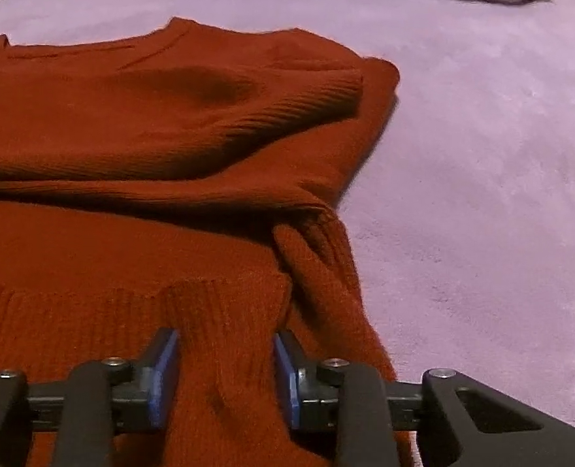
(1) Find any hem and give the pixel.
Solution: <64, 313>
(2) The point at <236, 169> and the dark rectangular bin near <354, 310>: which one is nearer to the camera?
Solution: not found
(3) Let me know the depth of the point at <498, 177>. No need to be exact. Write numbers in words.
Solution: twenty-four centimetres
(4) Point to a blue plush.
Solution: can't see any blue plush
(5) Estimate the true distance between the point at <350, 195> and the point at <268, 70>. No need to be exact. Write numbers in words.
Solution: ten centimetres
